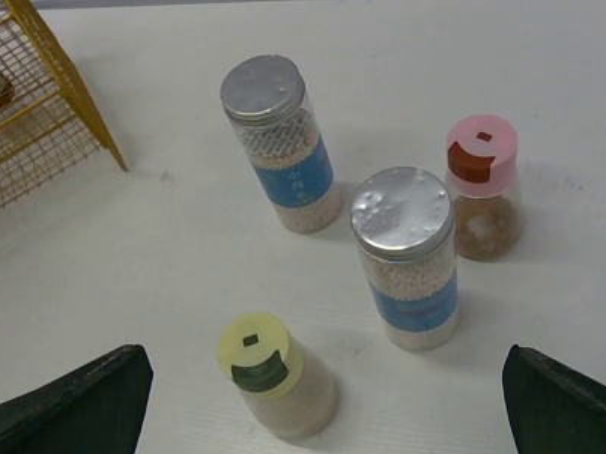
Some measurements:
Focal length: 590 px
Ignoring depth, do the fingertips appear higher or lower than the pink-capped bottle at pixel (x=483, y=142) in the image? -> In the image, the fingertips appear lower than the pink-capped bottle at pixel (x=483, y=142).
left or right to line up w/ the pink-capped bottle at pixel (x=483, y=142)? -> Right!
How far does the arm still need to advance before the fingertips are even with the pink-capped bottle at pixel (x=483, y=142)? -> 239 millimeters ahead.
